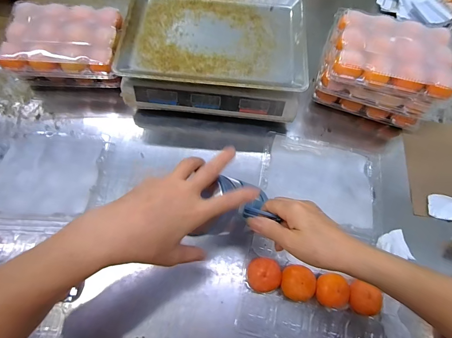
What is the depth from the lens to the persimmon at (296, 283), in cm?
43.7
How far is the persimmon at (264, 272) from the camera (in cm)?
43.9
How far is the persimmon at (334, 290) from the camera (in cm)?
43.6
